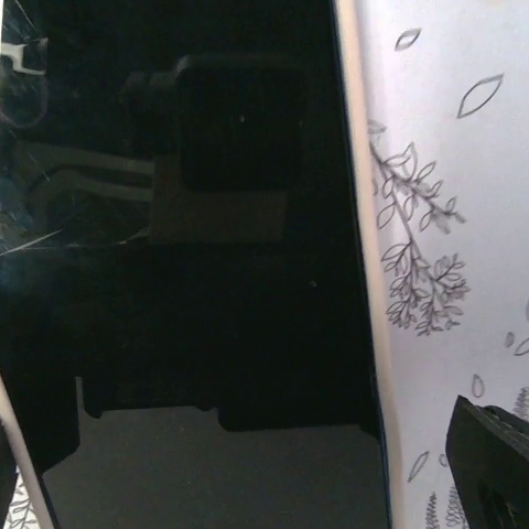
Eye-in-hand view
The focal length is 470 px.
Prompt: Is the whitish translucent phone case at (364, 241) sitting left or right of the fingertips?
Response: The answer is right.

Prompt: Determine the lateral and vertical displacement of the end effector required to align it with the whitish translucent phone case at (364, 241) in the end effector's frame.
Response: It's 1.0 in to the right and 1.4 in up in the gripper's frame.

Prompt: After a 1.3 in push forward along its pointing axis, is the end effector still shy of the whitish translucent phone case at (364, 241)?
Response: Nope

